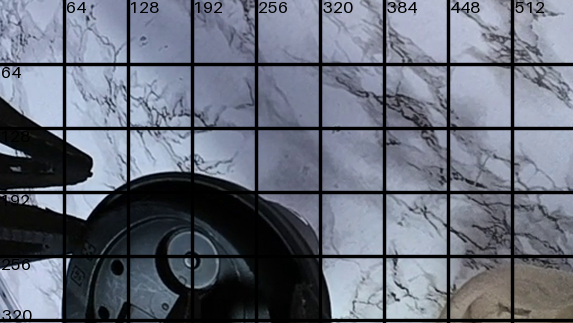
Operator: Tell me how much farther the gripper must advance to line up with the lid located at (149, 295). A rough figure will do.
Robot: 6 mm
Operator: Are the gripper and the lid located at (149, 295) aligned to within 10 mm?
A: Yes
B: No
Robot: B
